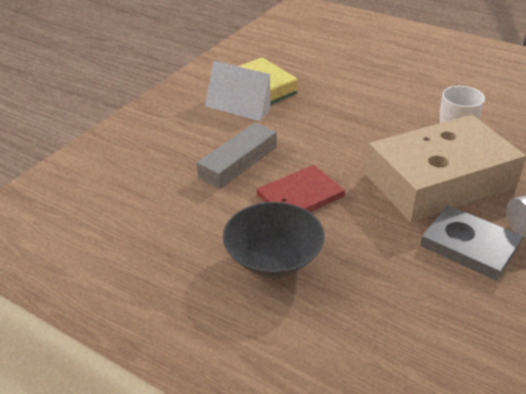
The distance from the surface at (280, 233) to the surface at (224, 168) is 125 millimeters.
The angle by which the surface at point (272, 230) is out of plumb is 37 deg.
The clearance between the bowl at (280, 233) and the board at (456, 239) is 115 millimeters.
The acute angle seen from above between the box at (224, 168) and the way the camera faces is 40 deg.
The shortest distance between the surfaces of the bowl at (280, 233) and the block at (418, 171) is 119 millimeters.
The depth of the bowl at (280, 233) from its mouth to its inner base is 34 millimeters.
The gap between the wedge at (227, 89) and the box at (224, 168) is 44 millimeters.
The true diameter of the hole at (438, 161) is 25 millimeters.
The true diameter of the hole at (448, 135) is 20 millimeters.
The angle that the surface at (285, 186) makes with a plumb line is 90 deg.
